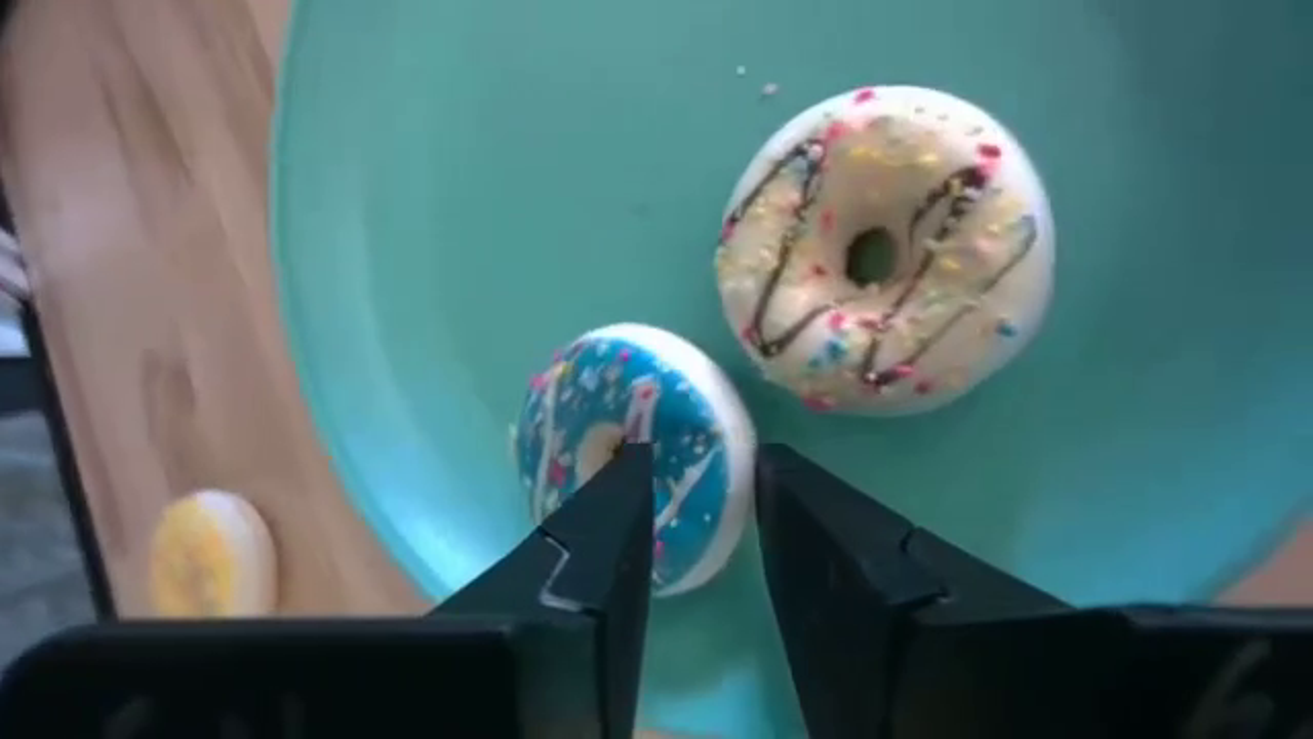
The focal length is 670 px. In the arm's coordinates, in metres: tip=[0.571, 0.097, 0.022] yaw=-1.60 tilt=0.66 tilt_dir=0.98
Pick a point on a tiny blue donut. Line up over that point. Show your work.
Tiny blue donut: pixel (688, 434)
Spot straight below the gripper: (718, 483)
Gap right in the picture ≈ -0.005 m
Gap up in the picture ≈ 0.008 m
Picture right, in the arm's axes = (cos(yaw), sin(yaw)) = (cos(-1.60), sin(-1.60)) = (-0.029, -1.000)
Picture up, in the arm's axes = (-sin(yaw), cos(yaw)) = (1.000, -0.029)
Move = gap right * picture right + gap up * picture up = -0.005 * (-0.029, -1.000) + 0.008 * (1.000, -0.029) = (0.008, 0.005) m
Goal = tip + move = (0.571, 0.097) + (0.008, 0.005) = (0.579, 0.102) m
Distance to move = sqrt(0.008^2 + 0.005^2) = 0.009 m
Lined up before moving (within 0.02 m)? 0.009 < 0.02, so yes
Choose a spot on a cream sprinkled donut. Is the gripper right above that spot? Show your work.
Cream sprinkled donut: pixel (887, 247)
Spot straight below the gripper: (718, 483)
Gap right in the picture ≈ 0.026 m
Gap up in the picture ≈ 0.036 m
Picture right, in the arm's axes = (cos(yaw), sin(yaw)) = (cos(-1.60), sin(-1.60)) = (-0.029, -1.000)
Picture up, in the arm's axes = (-sin(yaw), cos(yaw)) = (1.000, -0.029)
Move = gap right * picture right + gap up * picture up = 0.026 * (-0.029, -1.000) + 0.036 * (1.000, -0.029) = (0.035, -0.027) m
Goal = tip + move = (0.571, 0.097) + (0.035, -0.027) = (0.606, 0.070) m
Distance to move = sqrt(0.035^2 + (-0.027)^2) = 0.044 m
Lined up (within 0.02 m)? 0.044 >= 0.02, so no
